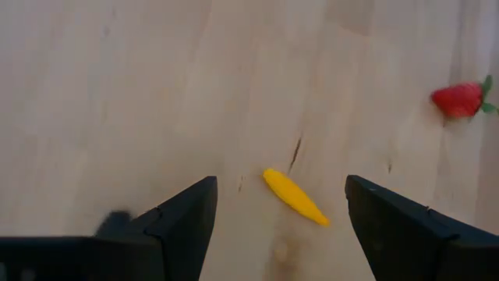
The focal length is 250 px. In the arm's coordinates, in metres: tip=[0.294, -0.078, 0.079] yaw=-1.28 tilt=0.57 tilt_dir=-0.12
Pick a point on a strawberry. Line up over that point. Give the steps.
Strawberry: at (460, 99)
Going straight down, the gripper lands at: (236, 186)
Offset right in the picture ~ 0.205 m
Offset up in the picture ~ 0.078 m
Picture right, in the arm's axes = (cos(yaw), sin(yaw)) = (cos(-1.28), sin(-1.28)) = (0.287, -0.958)
Picture up, in the arm's axes = (-sin(yaw), cos(yaw)) = (0.958, 0.287)
Move = offset right * picture right + offset up * picture up = 0.205 * (0.287, -0.958) + 0.078 * (0.958, 0.287) = (0.134, -0.174) m
Target = tip + move = (0.294, -0.078) + (0.134, -0.174) = (0.428, -0.252) m
Distance to move = sqrt(0.134**2 + (-0.174)**2) = 0.220 m
Lined up before moving (within 0.02 m)? 0.220 >= 0.02, so no
